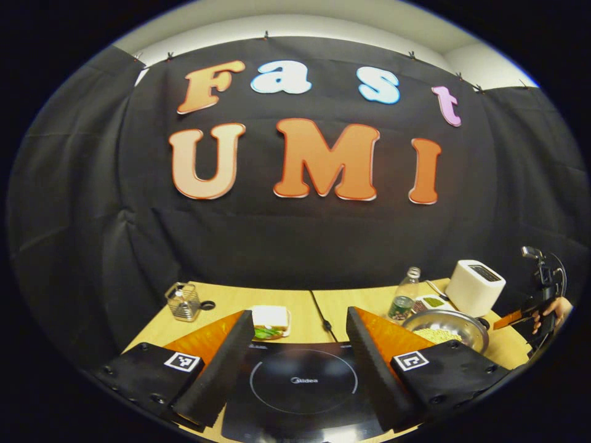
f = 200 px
**Who's farther from the camera here, the spot at pixel (197, 203) or the spot at pixel (409, 279)?**
The spot at pixel (197, 203)

**Checking: how far is the spot at pixel (420, 122) from the spot at pixel (372, 168), in centimetres?**
About 35.1 centimetres

**I want to know how far the spot at pixel (270, 84) is from the camera. Give it in centimetres.**
About 57.9 centimetres

**how far away is the spot at pixel (420, 122) from the camera in this shot
Give it in centimetres.**
About 60.1 centimetres

